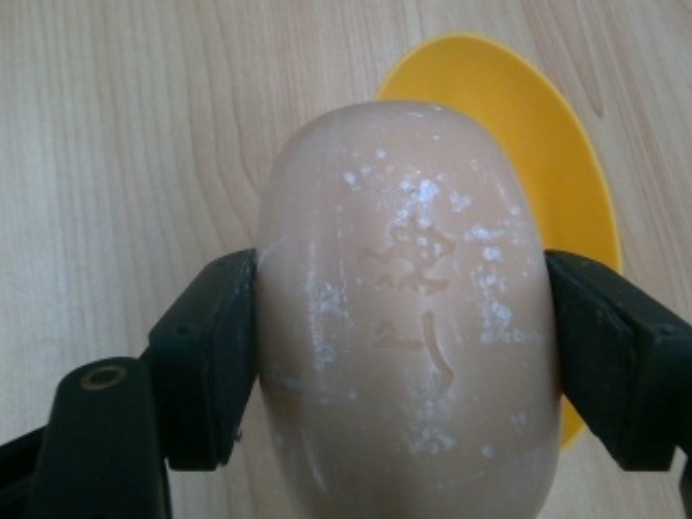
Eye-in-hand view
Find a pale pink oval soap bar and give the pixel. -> <405, 314>
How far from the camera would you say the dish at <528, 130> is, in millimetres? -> It's roughly 150 mm from the lens.
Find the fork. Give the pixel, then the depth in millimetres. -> No fork in view, so I can't say.
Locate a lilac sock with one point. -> There isn't a lilac sock in this view.
